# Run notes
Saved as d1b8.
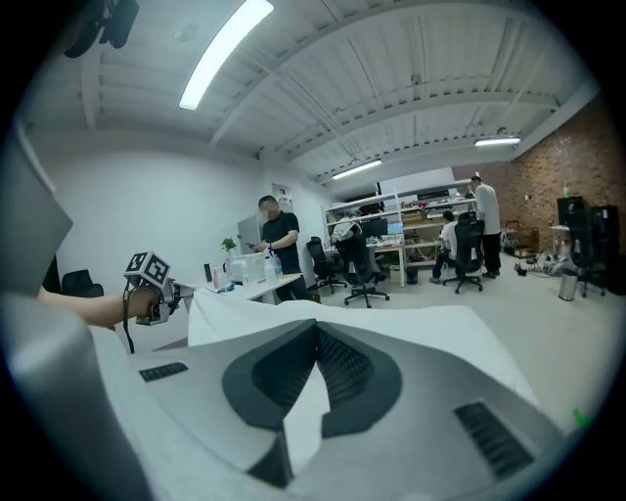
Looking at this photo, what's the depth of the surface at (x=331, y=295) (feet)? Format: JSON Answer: {"answer_ft": 8.2}
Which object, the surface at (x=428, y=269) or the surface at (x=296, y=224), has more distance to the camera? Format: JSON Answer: {"answer": "surface at (x=428, y=269)"}
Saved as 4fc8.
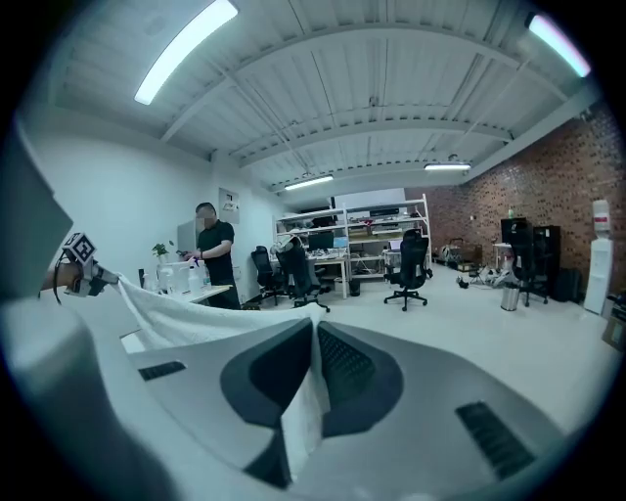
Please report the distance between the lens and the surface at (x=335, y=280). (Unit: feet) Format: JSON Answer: {"answer_ft": 9.5}
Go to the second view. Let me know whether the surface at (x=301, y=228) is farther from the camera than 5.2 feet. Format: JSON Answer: {"answer": true}
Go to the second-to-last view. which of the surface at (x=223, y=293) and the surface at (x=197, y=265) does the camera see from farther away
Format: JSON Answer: {"answer": "surface at (x=197, y=265)"}
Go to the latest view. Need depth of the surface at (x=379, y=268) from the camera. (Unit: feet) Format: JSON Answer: {"answer_ft": 10.3}
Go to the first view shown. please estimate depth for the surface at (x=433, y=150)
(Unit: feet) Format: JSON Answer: {"answer_ft": 7.6}
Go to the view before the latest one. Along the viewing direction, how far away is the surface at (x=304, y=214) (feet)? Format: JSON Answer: {"answer_ft": 9.6}
